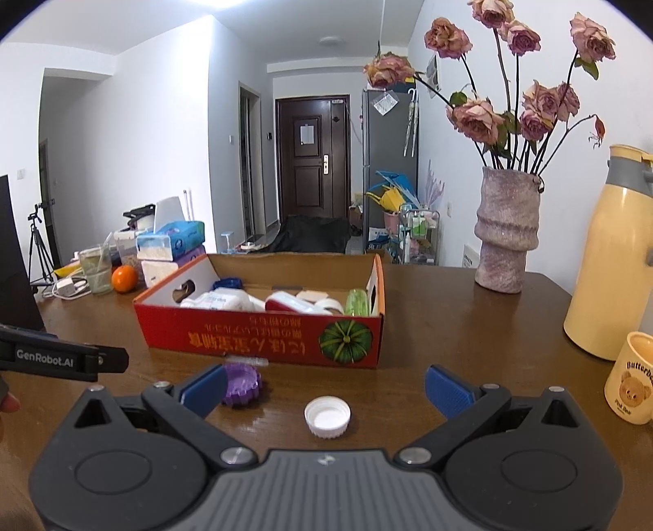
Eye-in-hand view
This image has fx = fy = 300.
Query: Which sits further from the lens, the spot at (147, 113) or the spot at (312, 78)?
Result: The spot at (312, 78).
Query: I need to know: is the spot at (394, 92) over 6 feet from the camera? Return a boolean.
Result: True
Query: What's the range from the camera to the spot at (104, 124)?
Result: 7.8 feet.
